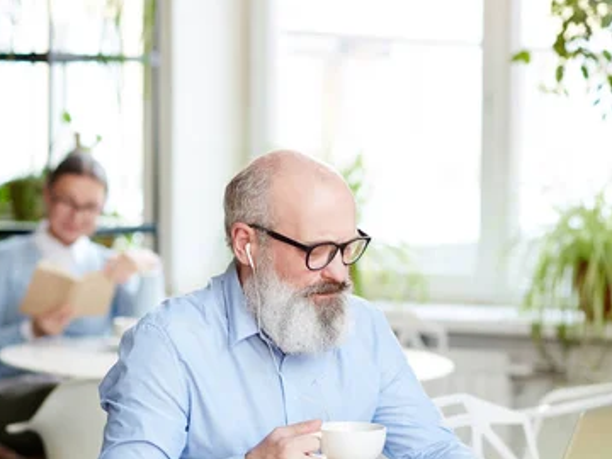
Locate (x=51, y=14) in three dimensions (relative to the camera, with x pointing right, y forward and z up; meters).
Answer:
(-0.84, 5.16, 0.71)

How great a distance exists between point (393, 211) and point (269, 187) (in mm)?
3153

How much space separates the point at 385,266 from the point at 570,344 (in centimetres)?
81

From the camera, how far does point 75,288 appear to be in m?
4.53

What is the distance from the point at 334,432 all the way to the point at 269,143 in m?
3.72

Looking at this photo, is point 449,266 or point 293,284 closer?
point 293,284

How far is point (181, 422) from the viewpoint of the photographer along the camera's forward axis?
8.05 ft

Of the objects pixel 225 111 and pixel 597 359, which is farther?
pixel 225 111

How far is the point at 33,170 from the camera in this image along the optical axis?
17.9 ft

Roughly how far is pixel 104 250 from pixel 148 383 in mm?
2755

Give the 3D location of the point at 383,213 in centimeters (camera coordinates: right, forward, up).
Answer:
(28, 565, 6)

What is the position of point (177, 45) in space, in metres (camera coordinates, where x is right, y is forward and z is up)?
(-0.47, 5.73, 0.68)

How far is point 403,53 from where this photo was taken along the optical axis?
5.71 m

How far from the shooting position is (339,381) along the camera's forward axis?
2.66 meters

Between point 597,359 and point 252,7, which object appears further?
point 252,7

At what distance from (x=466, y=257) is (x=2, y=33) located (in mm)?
1808

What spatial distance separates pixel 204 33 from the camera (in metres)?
5.82

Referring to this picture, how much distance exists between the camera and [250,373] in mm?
2552

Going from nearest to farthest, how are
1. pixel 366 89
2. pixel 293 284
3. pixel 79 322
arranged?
pixel 293 284, pixel 79 322, pixel 366 89

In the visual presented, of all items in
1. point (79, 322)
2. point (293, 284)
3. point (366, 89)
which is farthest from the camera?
point (366, 89)

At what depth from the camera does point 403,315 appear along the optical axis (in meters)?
4.98

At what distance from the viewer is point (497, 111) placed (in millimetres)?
5487

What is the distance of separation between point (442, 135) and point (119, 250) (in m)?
1.24
